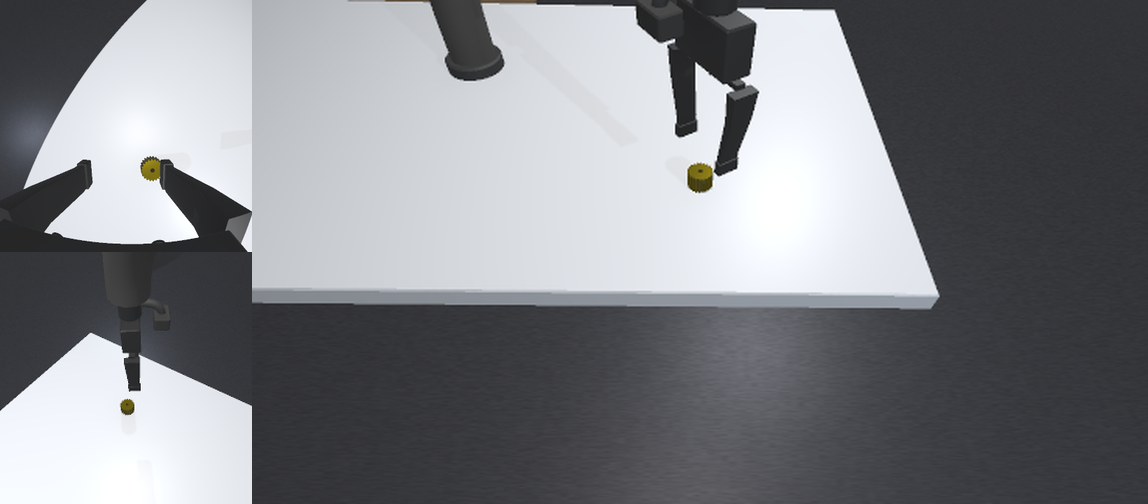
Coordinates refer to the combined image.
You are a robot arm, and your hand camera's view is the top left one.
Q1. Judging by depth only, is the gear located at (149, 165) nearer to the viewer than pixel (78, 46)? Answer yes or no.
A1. yes

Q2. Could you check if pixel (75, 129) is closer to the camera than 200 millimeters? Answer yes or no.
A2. no

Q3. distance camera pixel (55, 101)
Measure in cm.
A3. 88.8 centimeters

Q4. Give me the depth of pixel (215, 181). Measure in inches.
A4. 9.1 inches

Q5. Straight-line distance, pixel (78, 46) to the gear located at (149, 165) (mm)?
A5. 937 millimeters

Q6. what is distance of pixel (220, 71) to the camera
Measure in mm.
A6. 229 millimeters

